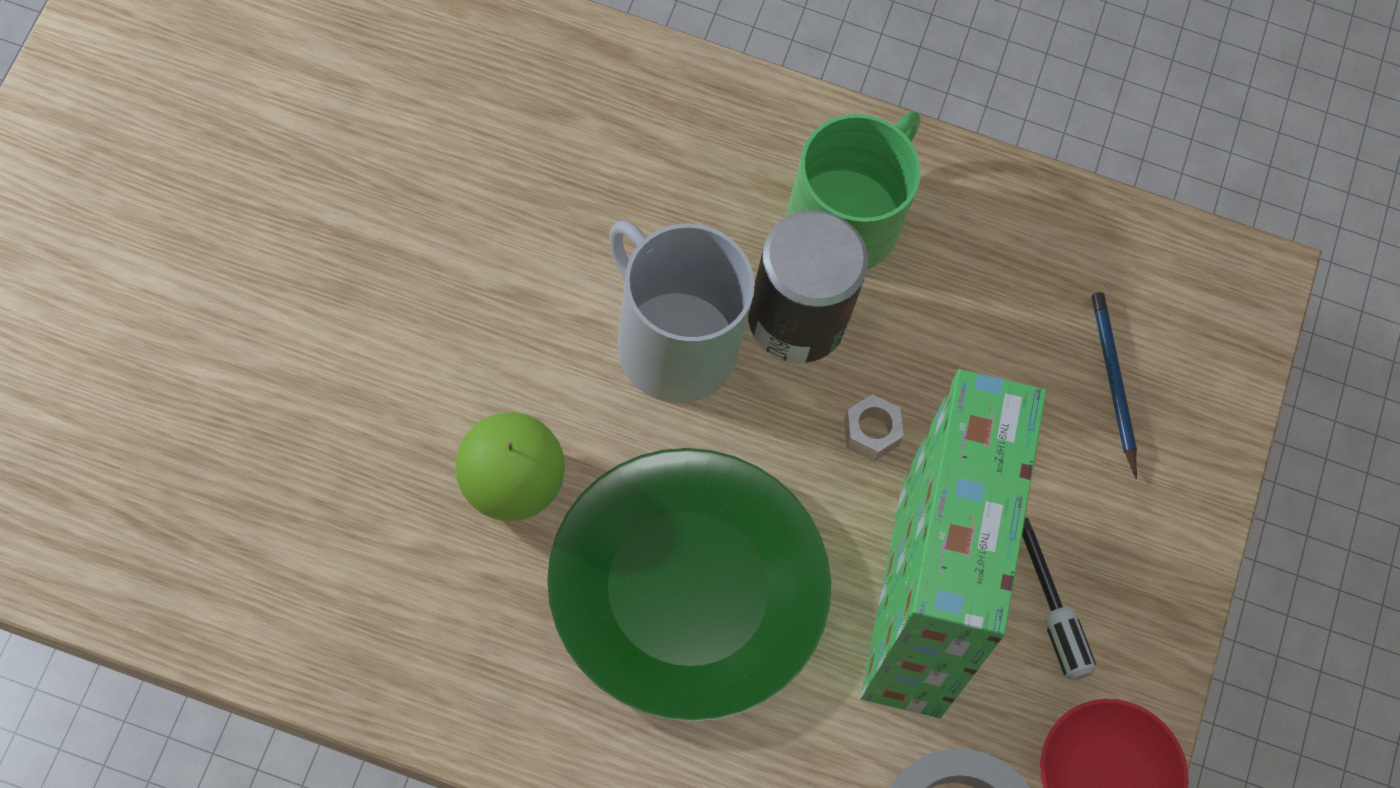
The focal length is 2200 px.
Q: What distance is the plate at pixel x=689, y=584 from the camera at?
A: The distance from the camera to the plate at pixel x=689, y=584 is 5.1 ft.
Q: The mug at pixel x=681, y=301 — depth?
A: The camera is separated from the mug at pixel x=681, y=301 by 5.3 ft.
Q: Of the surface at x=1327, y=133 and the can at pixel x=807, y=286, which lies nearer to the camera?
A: Comparing how far the surface at x=1327, y=133 and the can at pixel x=807, y=286 are from the camera, the nearer is the can at pixel x=807, y=286.
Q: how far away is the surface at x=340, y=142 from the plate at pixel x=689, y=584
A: The actual distance between the plate at pixel x=689, y=584 and the surface at x=340, y=142 is close to 1.4 ft.
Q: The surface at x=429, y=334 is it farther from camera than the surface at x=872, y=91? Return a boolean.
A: False
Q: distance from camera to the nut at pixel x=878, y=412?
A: By my estimate, the nut at pixel x=878, y=412 is 5.2 ft from the camera.
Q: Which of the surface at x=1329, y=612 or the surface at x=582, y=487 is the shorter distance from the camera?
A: Of the surface at x=1329, y=612 and the surface at x=582, y=487, nearest the camera position is the surface at x=582, y=487.
